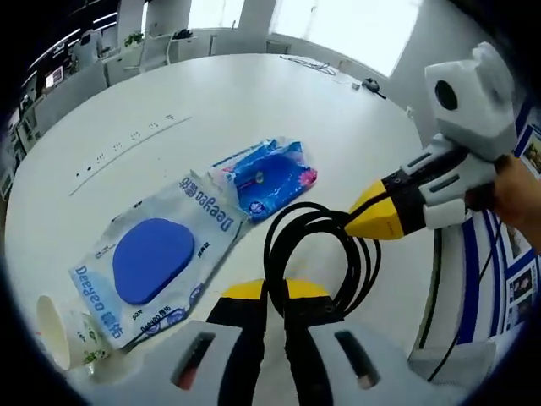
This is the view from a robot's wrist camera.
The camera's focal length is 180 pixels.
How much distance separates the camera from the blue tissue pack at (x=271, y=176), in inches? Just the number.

9.5

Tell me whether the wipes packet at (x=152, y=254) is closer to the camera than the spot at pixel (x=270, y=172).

yes

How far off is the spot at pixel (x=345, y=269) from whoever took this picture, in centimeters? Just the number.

19.6

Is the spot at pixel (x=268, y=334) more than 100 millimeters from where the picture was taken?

yes

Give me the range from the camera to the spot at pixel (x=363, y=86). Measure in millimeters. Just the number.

1050

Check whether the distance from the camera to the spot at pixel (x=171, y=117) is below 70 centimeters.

yes

